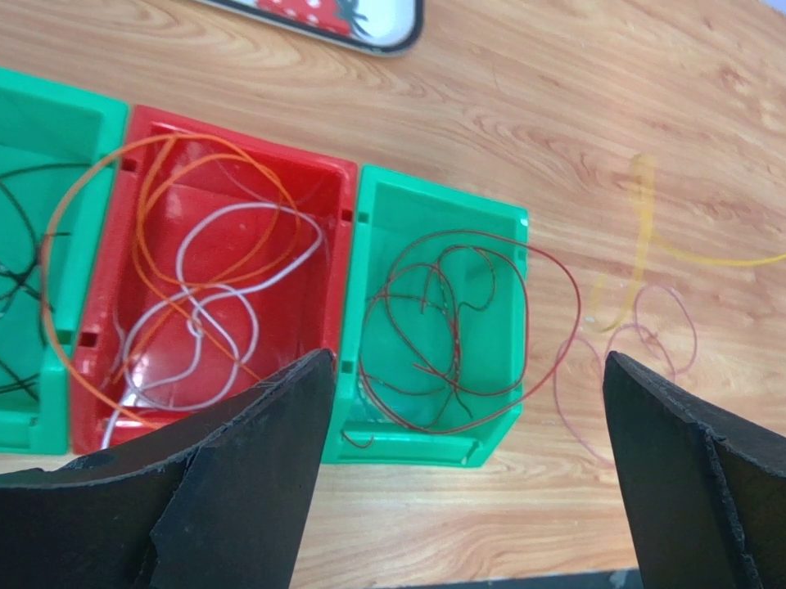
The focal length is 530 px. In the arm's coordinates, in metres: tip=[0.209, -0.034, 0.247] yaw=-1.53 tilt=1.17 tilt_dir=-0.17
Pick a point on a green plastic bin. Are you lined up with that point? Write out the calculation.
Green plastic bin: pixel (21, 121)
Going straight down, the gripper lands at: (313, 405)
Error right in the image ≈ -0.171 m
Error up in the image ≈ 0.138 m
Image right, in the arm's axes = (cos(yaw), sin(yaw)) = (cos(-1.53), sin(-1.53)) = (0.041, -0.999)
Image up, in the arm's axes = (-sin(yaw), cos(yaw)) = (0.999, 0.041)
Move = error right · image right + error up · image up = -0.171 · (0.041, -0.999) + 0.138 · (0.999, 0.041) = (0.131, 0.176) m
New position = tip + move = (0.209, -0.034) + (0.131, 0.176) = (0.340, 0.142) m
Length of the move = √(0.131² + 0.176²) = 0.219 m
Lined up (within 0.02 m)? 0.219 ≥ 0.02, so no
